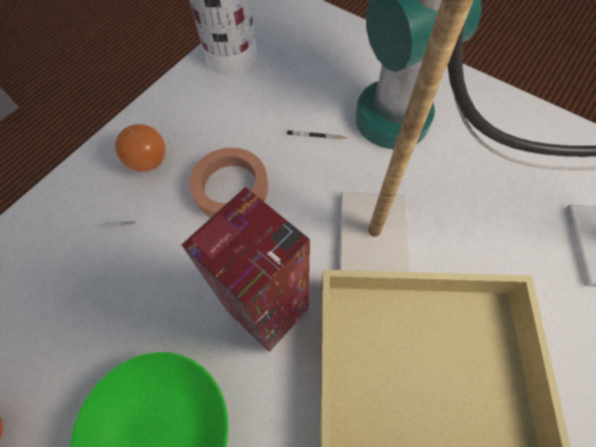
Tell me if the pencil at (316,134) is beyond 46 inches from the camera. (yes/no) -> no
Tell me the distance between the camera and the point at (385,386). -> approx. 18.2 inches
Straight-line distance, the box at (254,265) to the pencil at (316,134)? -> approx. 14.1 inches
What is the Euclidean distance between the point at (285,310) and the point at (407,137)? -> approx. 7.9 inches
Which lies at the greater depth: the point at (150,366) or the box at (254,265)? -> the point at (150,366)
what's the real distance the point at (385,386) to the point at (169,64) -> approx. 67.2 inches
